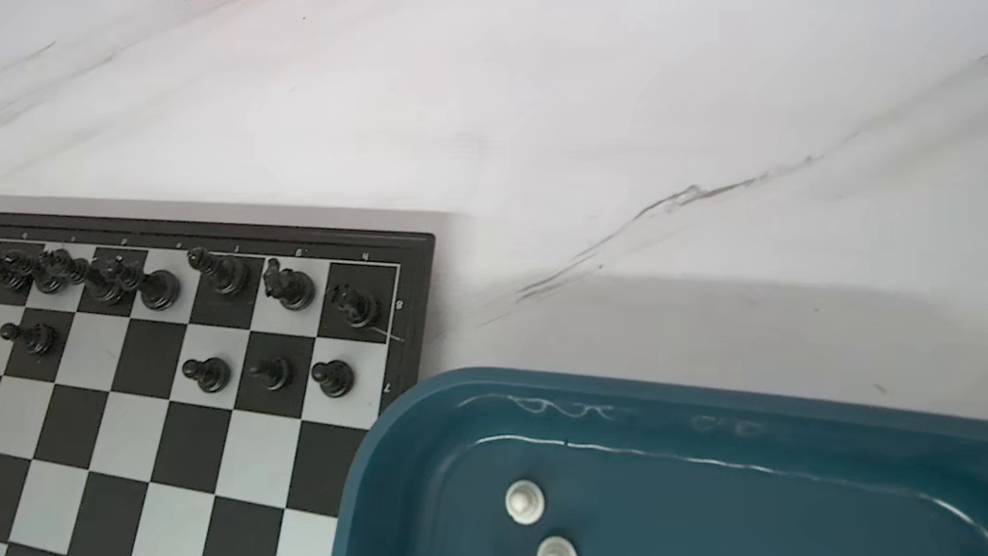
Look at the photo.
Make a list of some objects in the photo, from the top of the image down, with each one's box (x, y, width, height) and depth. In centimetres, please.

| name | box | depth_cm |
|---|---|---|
| black chess piece | [186, 247, 64, 50] | 31.0 |
| black chess piece | [263, 258, 52, 53] | 29.4 |
| black chess piece | [330, 283, 50, 46] | 28.4 |
| black chess piece | [247, 355, 47, 36] | 28.4 |
| black chess piece | [182, 356, 49, 37] | 29.3 |
| black chess piece | [311, 360, 43, 38] | 27.3 |
| white chess piece | [504, 480, 41, 45] | 25.4 |

